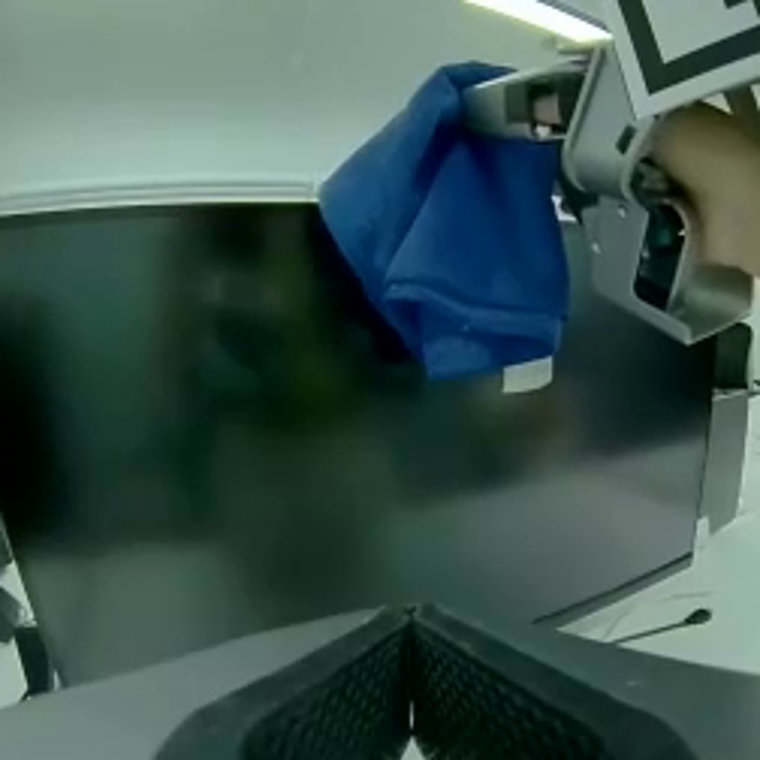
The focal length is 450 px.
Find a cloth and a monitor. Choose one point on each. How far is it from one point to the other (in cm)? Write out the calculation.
Cloth: at (453, 242), depth ≈ 24.0 cm
Monitor: at (200, 441), depth ≈ 25.0 cm
Difference across the image ≈ 18.2 cm
Depth difference = 25.0 - 24.0 = 1.0 cm
Total distance = √(difference across the image² + depth difference²) = √(18.2² + 1.0²) = 18.2 cm
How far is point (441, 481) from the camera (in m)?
0.313
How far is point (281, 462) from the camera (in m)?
0.270
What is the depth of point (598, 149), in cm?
16.2
